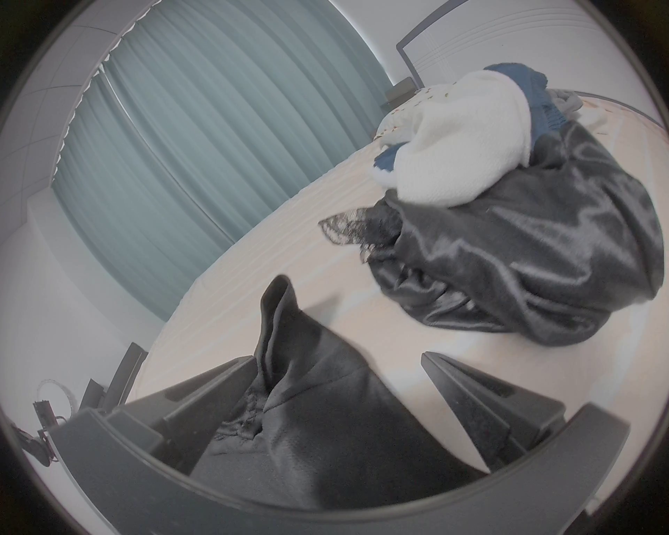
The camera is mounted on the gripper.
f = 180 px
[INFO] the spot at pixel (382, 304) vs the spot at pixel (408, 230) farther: spot at pixel (382, 304)
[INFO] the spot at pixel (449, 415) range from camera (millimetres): 63
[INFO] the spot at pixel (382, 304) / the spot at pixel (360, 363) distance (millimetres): 51
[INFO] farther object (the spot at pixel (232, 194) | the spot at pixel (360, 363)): spot at pixel (232, 194)
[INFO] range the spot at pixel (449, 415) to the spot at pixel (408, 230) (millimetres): 99
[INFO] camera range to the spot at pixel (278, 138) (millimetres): 1042
